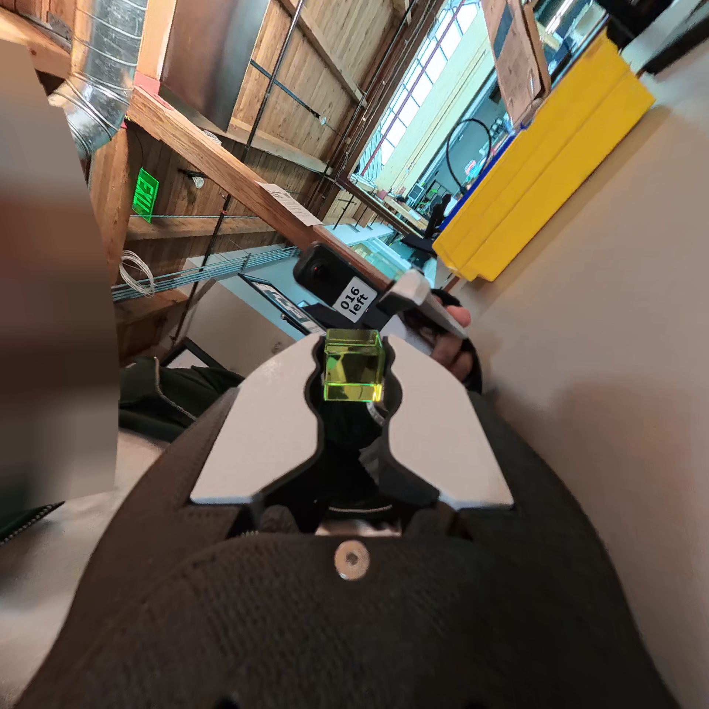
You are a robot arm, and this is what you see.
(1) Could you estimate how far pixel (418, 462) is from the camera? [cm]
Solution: Around 7.2 centimetres.
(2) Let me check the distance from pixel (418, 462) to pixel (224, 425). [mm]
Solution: Estimated: 52 millimetres.
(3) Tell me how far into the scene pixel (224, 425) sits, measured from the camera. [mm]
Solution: Its depth is about 81 millimetres.
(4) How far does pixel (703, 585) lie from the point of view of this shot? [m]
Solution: 0.085 metres from the camera.
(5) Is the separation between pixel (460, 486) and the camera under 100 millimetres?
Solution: Yes
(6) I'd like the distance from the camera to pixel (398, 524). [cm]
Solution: That's 31.2 centimetres.
